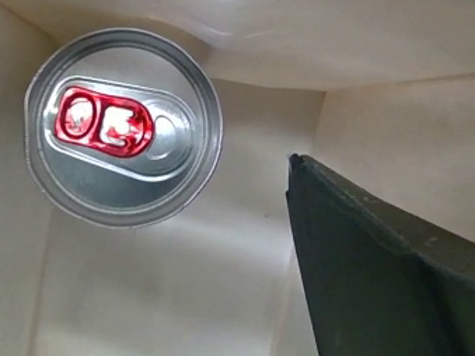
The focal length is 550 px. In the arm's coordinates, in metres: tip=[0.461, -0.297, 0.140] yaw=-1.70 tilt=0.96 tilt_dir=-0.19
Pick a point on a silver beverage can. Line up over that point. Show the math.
Silver beverage can: at (122, 110)
Going straight down, the gripper lands at: (137, 163)
Offset right in the image ≈ -0.005 m
Offset up in the image ≈ 0.013 m
Image right, in the arm's axes = (cos(yaw), sin(yaw)) = (cos(-1.70), sin(-1.70)) = (-0.129, -0.992)
Image up, in the arm's axes = (-sin(yaw), cos(yaw)) = (0.992, -0.129)
Move = offset right * image right + offset up * image up = -0.005 * (-0.129, -0.992) + 0.013 * (0.992, -0.129) = (0.014, 0.003) m
Goal = tip + move = (0.461, -0.297) + (0.014, 0.003) = (0.475, -0.294) m
Length of the move = sqrt(0.014^2 + 0.003^2) = 0.014 m
Lined up before the move (within 0.02 m)? 0.014 < 0.02, so yes
